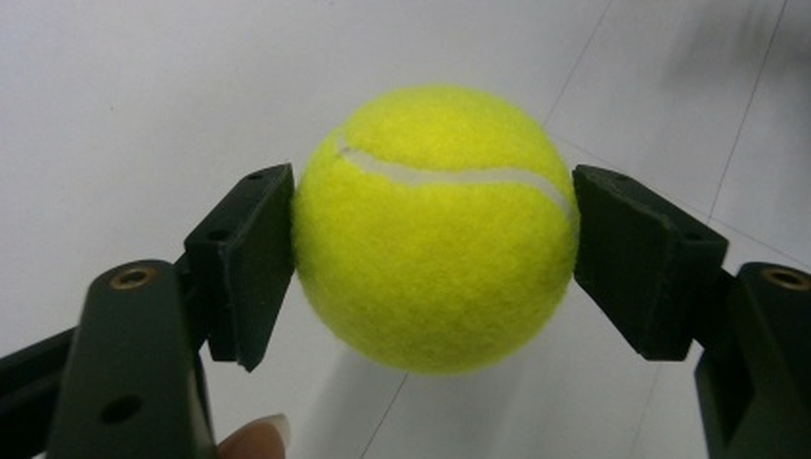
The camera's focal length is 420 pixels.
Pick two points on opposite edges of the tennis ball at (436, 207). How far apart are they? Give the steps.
Actual size: about 5.4 cm
Opposite edges: (436, 87), (436, 371)
Apparent size = 371 - 87 = 284 px
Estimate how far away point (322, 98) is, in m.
0.211
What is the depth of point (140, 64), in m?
0.211
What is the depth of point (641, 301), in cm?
7.7
